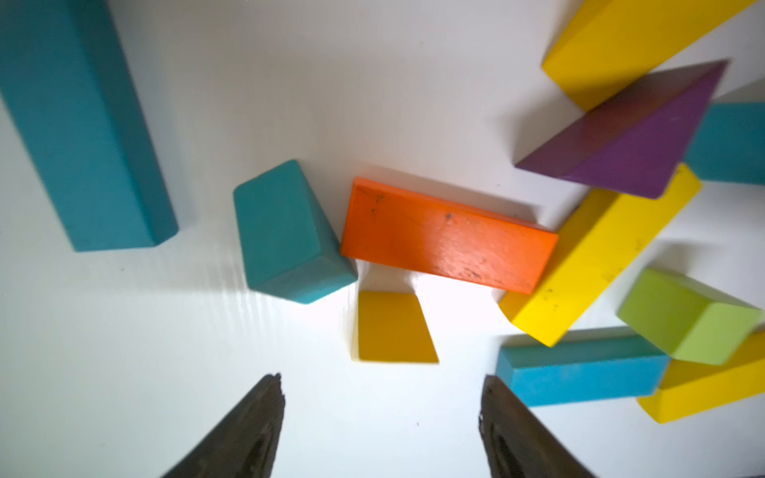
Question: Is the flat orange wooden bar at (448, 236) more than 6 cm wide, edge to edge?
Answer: No

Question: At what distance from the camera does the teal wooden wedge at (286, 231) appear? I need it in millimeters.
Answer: Approximately 96 mm

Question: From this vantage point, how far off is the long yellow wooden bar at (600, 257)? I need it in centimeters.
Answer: Approximately 11.8 cm

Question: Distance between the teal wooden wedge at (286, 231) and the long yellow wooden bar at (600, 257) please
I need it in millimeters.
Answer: Approximately 133 mm

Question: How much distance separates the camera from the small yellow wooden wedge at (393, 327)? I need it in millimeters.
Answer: Approximately 109 mm

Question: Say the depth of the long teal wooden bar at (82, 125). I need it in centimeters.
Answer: Approximately 8.3 cm

